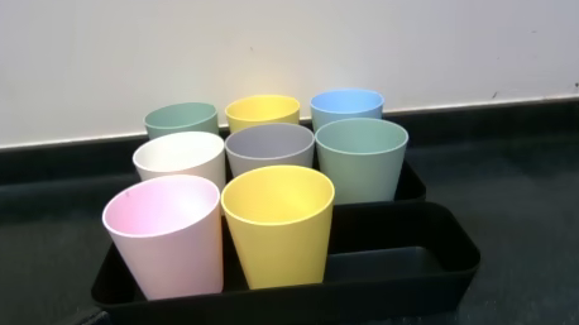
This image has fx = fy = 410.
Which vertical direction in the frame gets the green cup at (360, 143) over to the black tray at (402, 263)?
down
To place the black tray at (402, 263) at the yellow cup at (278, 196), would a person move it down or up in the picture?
up
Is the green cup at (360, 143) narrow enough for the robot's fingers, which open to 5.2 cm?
No.
